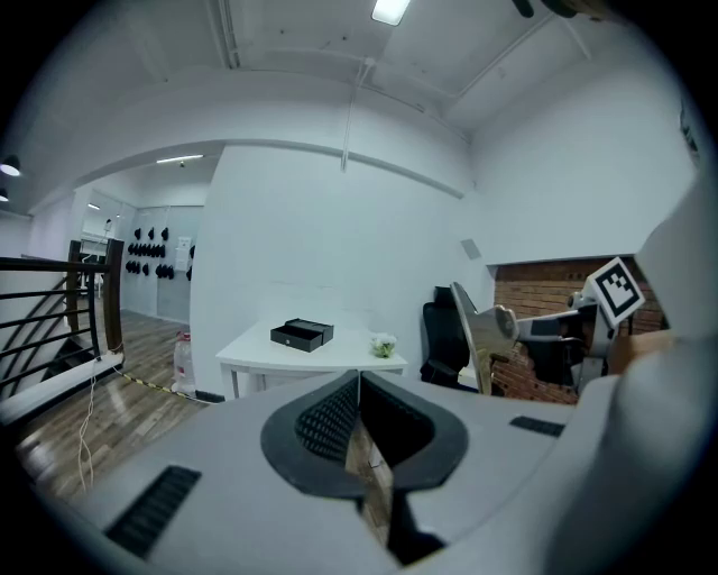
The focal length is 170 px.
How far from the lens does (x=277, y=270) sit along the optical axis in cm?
111.8

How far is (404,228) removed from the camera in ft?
4.464

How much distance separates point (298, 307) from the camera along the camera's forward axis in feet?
3.818

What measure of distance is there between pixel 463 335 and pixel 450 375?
0.617m

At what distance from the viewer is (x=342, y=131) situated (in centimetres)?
115.2

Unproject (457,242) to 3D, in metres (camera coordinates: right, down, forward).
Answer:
(0.972, -0.456, 1.526)

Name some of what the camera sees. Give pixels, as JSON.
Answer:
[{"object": "box", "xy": [300, 334]}]

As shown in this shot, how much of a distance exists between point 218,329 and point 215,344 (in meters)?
0.120

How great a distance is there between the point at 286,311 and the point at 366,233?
32.72 inches

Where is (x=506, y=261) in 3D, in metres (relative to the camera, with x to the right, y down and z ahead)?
(1.325, -0.240, 1.241)

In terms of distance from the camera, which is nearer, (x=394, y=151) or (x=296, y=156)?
(x=296, y=156)

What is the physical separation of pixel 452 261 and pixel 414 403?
5.628 feet

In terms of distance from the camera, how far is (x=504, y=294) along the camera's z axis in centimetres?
136.4

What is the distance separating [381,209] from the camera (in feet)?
4.280

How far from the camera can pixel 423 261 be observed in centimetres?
141.6

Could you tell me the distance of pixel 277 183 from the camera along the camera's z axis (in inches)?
42.83

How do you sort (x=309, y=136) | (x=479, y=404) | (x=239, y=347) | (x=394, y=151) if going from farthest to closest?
1. (x=394, y=151)
2. (x=309, y=136)
3. (x=239, y=347)
4. (x=479, y=404)

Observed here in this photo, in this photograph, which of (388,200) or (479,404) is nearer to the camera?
(479,404)
